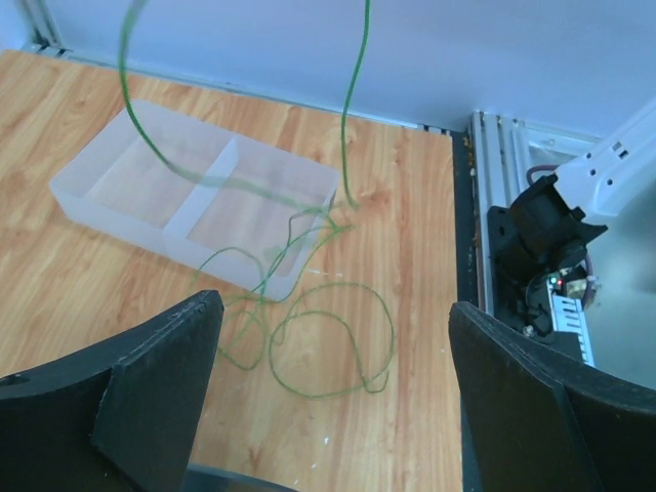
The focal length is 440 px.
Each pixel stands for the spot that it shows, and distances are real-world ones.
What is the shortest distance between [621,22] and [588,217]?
1.203 feet

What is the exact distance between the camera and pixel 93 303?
47.8 centimetres

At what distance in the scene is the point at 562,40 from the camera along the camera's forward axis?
2.086 ft

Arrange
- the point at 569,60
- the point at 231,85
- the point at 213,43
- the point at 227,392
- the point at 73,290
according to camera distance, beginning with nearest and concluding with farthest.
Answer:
the point at 227,392 → the point at 73,290 → the point at 569,60 → the point at 213,43 → the point at 231,85

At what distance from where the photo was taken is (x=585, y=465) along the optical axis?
0.213 ft

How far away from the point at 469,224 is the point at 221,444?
415 mm

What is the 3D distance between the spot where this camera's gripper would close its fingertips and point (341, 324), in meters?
0.36

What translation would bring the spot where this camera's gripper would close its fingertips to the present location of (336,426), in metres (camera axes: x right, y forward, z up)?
(0.007, 0.291, -0.161)

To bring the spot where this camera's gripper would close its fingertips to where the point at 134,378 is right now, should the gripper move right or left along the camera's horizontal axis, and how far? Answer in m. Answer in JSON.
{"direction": "left", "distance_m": 0.040}

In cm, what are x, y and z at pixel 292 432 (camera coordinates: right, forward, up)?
(-3.5, 43.1, -18.2)

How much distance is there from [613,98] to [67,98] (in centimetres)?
83.7

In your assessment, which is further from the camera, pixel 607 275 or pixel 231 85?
pixel 231 85

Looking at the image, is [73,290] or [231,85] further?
[231,85]

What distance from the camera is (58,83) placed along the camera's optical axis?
657 mm

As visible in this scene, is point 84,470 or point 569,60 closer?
point 84,470

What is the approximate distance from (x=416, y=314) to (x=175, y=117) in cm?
39.5

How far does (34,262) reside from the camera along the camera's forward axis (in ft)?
1.62

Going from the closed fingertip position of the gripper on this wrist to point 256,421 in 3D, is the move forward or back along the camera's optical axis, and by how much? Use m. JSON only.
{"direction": "forward", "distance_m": 0.284}

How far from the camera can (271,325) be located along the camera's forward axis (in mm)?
491

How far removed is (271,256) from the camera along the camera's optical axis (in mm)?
540

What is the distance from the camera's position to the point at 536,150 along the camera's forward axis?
28.51 inches

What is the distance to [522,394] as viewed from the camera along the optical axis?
87 millimetres

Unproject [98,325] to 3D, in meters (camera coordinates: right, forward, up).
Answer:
(-0.240, 0.465, -0.083)

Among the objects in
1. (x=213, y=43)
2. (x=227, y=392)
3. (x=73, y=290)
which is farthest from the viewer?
(x=213, y=43)

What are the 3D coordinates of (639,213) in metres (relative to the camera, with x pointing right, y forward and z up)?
(0.480, 0.668, 0.050)

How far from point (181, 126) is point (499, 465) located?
0.58 m

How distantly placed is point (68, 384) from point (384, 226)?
53.5 centimetres
